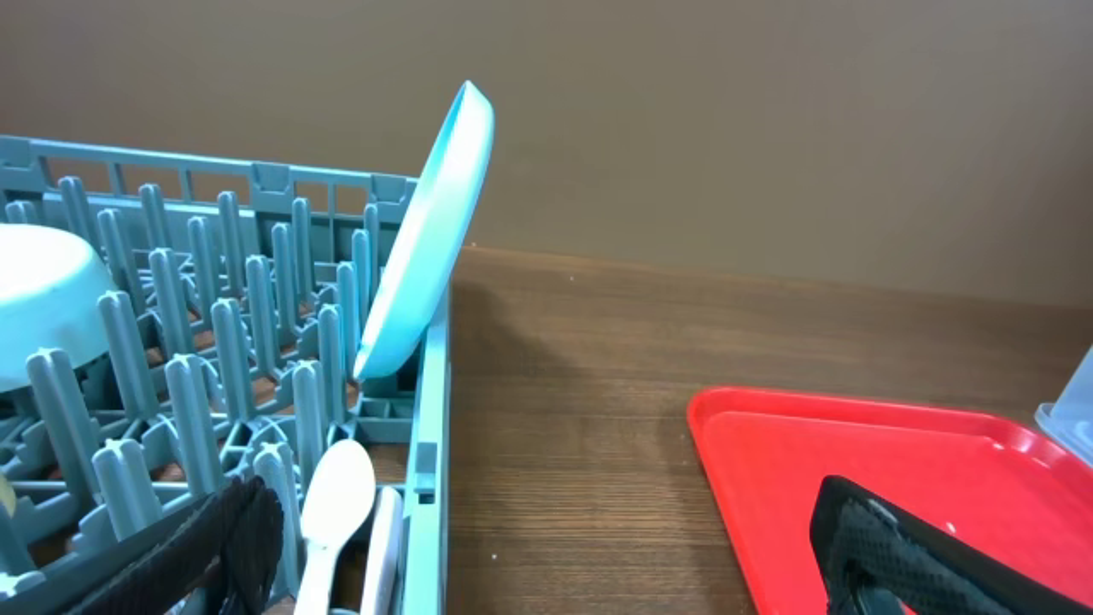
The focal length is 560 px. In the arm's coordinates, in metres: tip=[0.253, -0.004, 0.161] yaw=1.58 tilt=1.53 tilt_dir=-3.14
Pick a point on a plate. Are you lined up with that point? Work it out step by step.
Plate: pixel (427, 240)
Going straight down, the gripper lands: below the picture
Error right in the picture: about -0.051 m
Error up in the picture: about 0.174 m
Picture right, in the arm's axes = (cos(yaw), sin(yaw)) = (cos(1.58), sin(1.58)) = (-0.009, 1.000)
Picture up, in the arm's axes = (-sin(yaw), cos(yaw)) = (-1.000, -0.009)
Move = error right * picture right + error up * picture up = -0.051 * (-0.009, 1.000) + 0.174 * (-1.000, -0.009) = (-0.174, -0.053) m
Target = tip + move = (0.253, -0.004) + (-0.174, -0.053) = (0.079, -0.057) m
Length of the move = sqrt((-0.174)^2 + (-0.053)^2) = 0.182 m
Lined up (within 0.02 m)? 0.182 >= 0.02, so no
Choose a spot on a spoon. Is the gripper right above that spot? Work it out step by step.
Spoon: pixel (333, 504)
Going straight down, the gripper lands: below the picture
Error right in the picture: about -0.075 m
Error up in the picture: about 0.105 m
Picture right, in the arm's axes = (cos(yaw), sin(yaw)) = (cos(1.58), sin(1.58)) = (-0.009, 1.000)
Picture up, in the arm's axes = (-sin(yaw), cos(yaw)) = (-1.000, -0.009)
Move = error right * picture right + error up * picture up = -0.075 * (-0.009, 1.000) + 0.105 * (-1.000, -0.009) = (-0.104, -0.076) m
Target = tip + move = (0.253, -0.004) + (-0.104, -0.076) = (0.149, -0.080) m
Length of the move = sqrt((-0.104)^2 + (-0.076)^2) = 0.129 m
Lined up (within 0.02 m)? 0.129 >= 0.02, so no
